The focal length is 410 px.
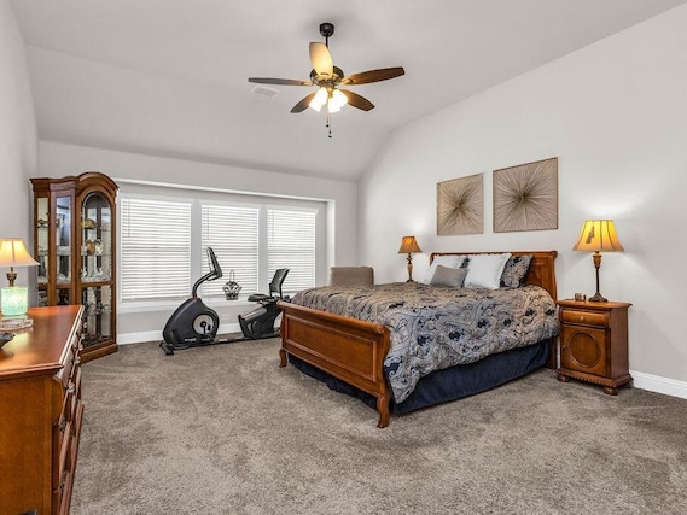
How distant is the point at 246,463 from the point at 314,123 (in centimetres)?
457

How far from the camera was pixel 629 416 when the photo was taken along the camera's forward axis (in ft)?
9.61

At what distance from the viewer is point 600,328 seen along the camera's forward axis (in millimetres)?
3430

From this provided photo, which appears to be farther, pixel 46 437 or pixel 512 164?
pixel 512 164

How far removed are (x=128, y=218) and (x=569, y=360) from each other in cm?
534

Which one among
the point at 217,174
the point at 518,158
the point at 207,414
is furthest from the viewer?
the point at 217,174

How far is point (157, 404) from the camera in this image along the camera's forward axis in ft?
10.2

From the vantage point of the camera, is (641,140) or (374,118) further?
(374,118)

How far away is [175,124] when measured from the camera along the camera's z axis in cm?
499

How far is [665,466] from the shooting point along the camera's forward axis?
7.35ft

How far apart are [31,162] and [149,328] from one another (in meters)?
2.40

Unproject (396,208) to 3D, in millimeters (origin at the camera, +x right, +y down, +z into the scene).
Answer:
(803, -750, 6191)

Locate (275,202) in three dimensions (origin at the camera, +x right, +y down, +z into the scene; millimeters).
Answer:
(-1088, -893, 6544)

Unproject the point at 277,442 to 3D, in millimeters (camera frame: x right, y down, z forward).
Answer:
(-407, 1132, 2497)

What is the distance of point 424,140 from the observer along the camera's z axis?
5.69 metres

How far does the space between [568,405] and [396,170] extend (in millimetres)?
4020

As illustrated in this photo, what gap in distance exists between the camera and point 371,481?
6.81 ft

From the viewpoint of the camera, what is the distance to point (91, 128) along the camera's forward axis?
185 inches

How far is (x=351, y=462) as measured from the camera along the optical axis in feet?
7.43

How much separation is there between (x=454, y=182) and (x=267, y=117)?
2.58 metres

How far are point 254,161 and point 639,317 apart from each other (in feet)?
16.1

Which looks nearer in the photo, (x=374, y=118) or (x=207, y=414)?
(x=207, y=414)

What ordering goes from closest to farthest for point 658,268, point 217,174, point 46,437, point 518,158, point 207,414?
point 46,437 → point 207,414 → point 658,268 → point 518,158 → point 217,174
